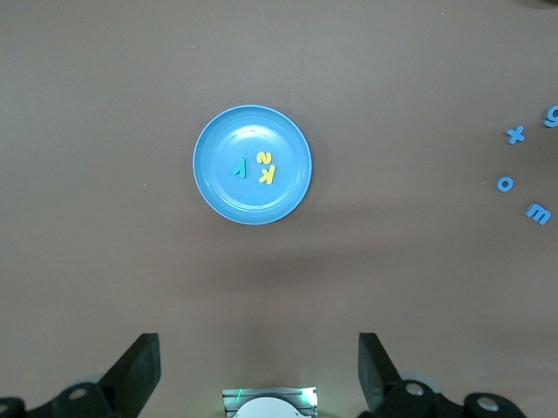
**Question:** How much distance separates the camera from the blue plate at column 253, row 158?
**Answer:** 22.6 inches, roughly.

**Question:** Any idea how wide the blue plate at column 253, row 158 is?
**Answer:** That'd be about 7.7 inches.

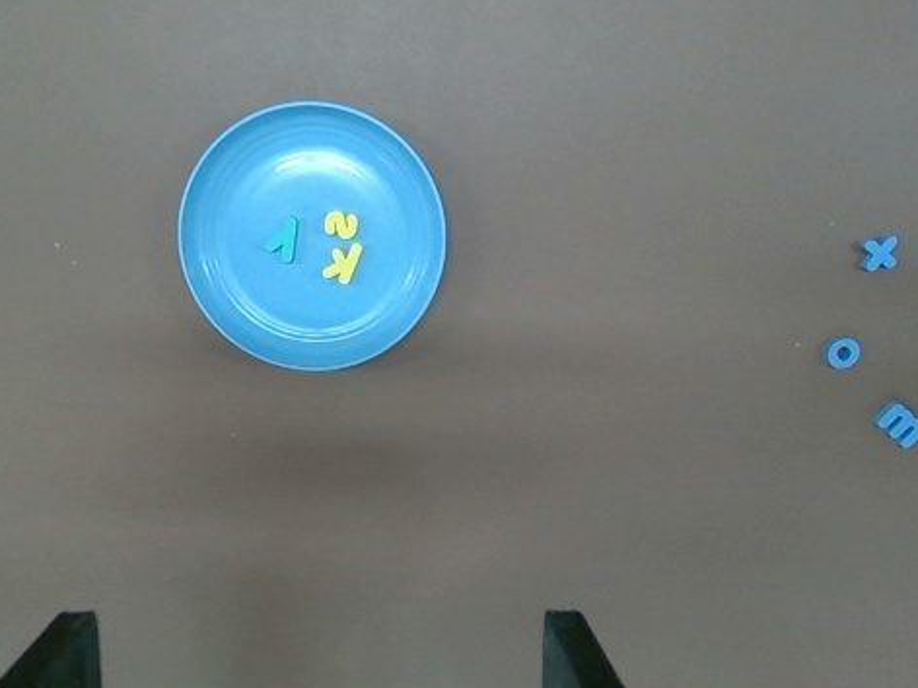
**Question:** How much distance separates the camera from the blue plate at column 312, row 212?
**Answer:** 22.4 inches, roughly.

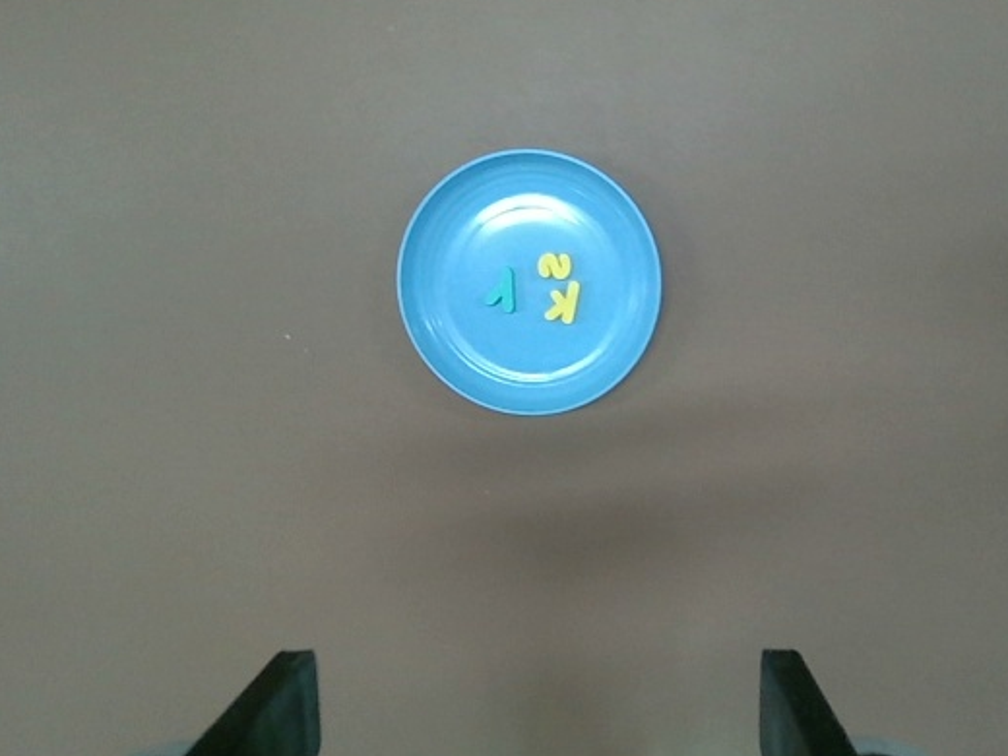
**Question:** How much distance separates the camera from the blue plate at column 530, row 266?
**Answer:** 22.7 inches, roughly.

